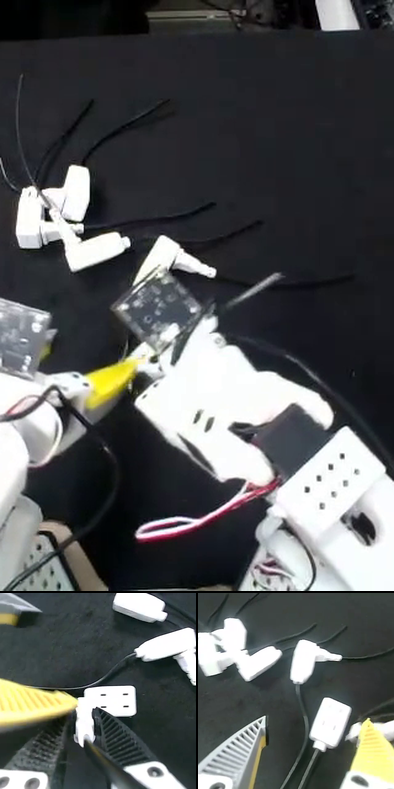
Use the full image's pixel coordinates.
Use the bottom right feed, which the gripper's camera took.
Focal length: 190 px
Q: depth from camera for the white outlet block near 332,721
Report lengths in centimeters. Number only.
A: 19.8
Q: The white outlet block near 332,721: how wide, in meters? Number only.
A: 0.032
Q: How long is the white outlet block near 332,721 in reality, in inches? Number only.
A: 2.2
